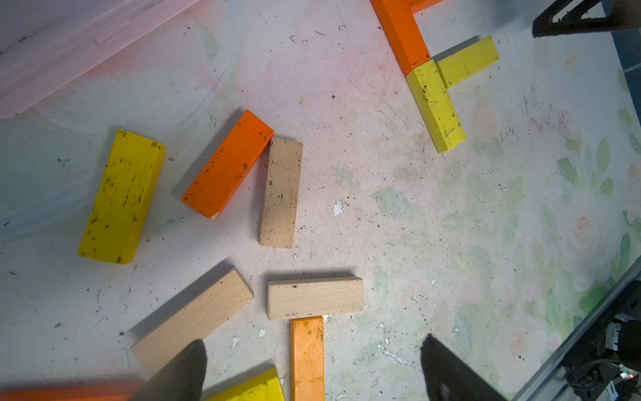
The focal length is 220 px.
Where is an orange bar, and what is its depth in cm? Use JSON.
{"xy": [307, 358], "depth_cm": 20.0}
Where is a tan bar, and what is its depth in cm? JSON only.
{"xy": [314, 298], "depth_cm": 20.1}
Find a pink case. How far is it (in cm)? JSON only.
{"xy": [69, 45], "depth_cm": 14.8}
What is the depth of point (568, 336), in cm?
31.3
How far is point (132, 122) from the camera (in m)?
0.177
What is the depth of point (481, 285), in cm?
27.0
